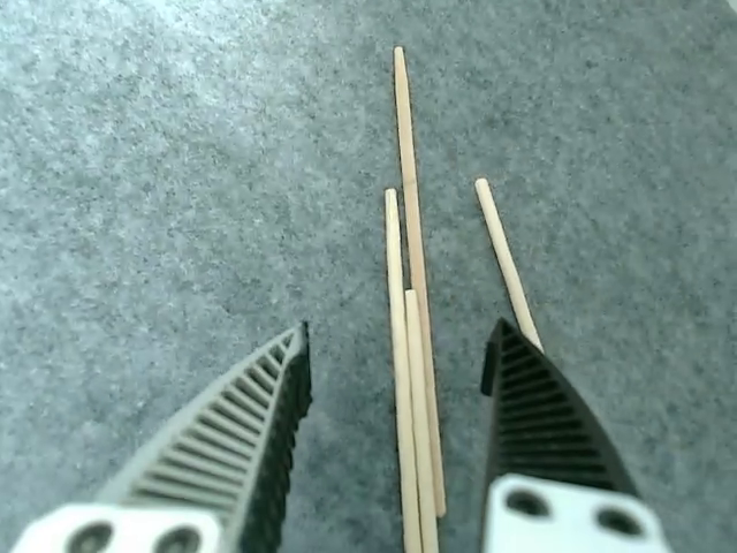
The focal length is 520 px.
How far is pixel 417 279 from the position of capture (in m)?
0.18

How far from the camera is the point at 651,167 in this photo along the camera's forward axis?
0.747 ft

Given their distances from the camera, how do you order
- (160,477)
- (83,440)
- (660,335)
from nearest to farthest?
1. (160,477)
2. (83,440)
3. (660,335)

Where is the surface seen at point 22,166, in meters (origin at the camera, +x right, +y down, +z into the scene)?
(-0.098, -0.031, 0.154)

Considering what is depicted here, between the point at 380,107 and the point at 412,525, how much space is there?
143mm

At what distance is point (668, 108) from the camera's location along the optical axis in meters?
0.23

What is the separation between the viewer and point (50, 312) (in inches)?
5.88

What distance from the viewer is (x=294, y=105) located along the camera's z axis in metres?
0.18

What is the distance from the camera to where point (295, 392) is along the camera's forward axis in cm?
11.4

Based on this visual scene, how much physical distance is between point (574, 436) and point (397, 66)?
0.488ft

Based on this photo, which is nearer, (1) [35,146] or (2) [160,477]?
(2) [160,477]

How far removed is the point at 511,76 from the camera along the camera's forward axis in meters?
0.21

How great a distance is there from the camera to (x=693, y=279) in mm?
224

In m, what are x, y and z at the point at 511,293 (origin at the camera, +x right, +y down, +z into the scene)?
(0.056, 0.007, 0.194)

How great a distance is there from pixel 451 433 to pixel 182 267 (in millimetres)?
103

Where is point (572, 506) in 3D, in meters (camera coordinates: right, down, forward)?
(0.030, 0.033, 0.074)

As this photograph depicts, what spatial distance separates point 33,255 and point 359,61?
0.13 meters

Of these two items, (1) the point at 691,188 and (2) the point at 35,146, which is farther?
(1) the point at 691,188

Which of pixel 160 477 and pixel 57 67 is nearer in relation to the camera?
pixel 160 477

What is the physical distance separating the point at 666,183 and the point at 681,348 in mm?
71

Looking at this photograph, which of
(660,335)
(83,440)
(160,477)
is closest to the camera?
(160,477)

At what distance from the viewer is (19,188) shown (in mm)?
153

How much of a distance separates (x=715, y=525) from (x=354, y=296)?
0.17 metres
